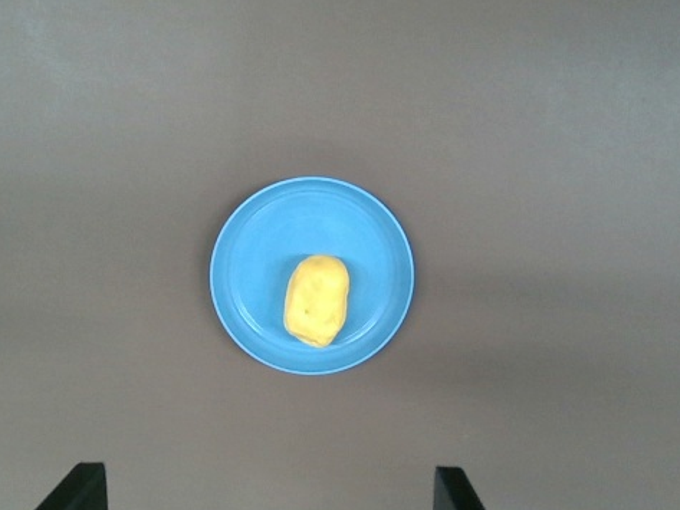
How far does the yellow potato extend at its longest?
It's 8.4 cm long.
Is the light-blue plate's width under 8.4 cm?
no
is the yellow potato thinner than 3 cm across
no
